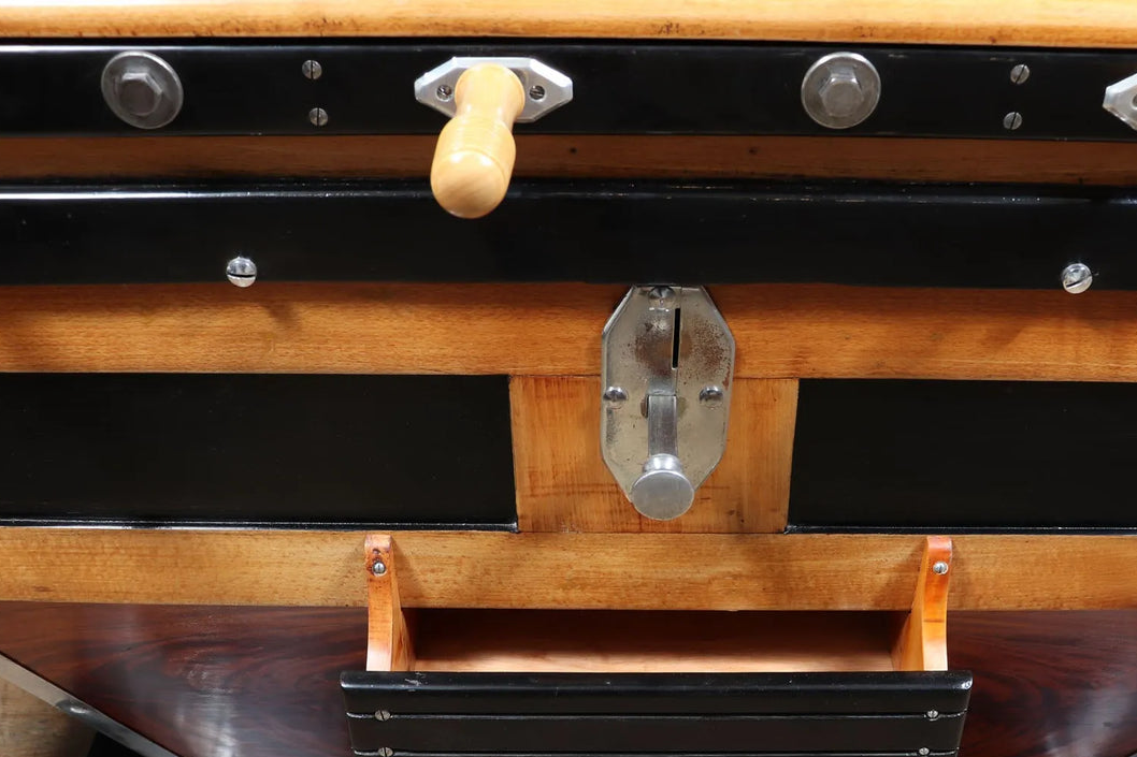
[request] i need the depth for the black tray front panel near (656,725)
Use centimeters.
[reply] about 116.4 centimeters
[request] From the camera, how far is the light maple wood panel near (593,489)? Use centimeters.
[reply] about 112.9 centimeters
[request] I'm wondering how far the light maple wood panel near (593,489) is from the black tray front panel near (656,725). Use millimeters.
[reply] about 151 millimeters
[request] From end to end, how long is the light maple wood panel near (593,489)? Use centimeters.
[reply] about 15.9 centimeters
